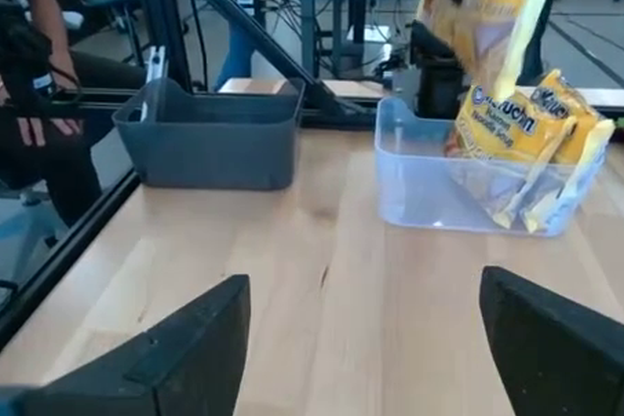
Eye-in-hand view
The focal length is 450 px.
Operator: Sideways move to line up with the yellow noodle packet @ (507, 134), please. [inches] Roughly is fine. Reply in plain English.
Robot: Laterally, the yellow noodle packet @ (507, 134) lies away from the gripper tips by 6 in to the right.
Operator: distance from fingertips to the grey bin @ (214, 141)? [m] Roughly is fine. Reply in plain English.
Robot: The gap between the jaw tips and the grey bin @ (214, 141) is about 0.38 m.
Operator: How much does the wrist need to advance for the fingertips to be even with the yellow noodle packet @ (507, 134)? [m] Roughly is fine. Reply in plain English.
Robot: Projected onto the approach axis, the distance from the fingertips to the yellow noodle packet @ (507, 134) comes to 0.30 m.
